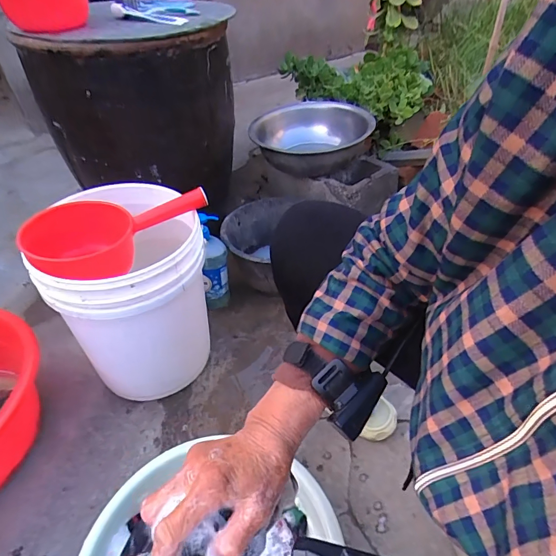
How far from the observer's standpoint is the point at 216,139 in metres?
1.01

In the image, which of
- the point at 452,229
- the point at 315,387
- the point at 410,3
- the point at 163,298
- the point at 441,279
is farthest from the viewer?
the point at 410,3

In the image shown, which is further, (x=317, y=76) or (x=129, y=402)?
(x=317, y=76)

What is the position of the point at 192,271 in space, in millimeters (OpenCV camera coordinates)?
(-152, -11, 687)

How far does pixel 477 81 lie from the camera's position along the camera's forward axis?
1.22 metres

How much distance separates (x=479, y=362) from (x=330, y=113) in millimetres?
1122

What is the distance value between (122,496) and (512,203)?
643 mm

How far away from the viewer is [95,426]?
800 millimetres

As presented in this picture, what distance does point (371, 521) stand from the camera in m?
0.64

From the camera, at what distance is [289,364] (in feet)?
1.23

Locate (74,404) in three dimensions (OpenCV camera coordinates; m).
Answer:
(-0.441, 0.276, 0.839)

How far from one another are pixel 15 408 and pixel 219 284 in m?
0.49

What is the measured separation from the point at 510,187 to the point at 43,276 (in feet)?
2.04

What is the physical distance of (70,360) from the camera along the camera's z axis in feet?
2.99

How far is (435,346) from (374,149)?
1.12 metres

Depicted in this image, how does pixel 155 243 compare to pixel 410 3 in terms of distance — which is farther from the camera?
pixel 410 3

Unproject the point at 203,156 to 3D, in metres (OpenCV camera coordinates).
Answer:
(-0.193, -0.315, 1.001)

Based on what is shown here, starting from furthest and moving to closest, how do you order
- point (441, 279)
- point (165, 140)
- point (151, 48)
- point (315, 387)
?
point (165, 140), point (151, 48), point (315, 387), point (441, 279)

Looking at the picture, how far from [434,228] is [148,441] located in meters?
0.71

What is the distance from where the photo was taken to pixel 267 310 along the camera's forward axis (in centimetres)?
102.7

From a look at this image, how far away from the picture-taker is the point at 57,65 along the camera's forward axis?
2.600 feet

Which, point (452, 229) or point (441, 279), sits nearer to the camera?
point (452, 229)

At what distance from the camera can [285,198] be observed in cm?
115.4
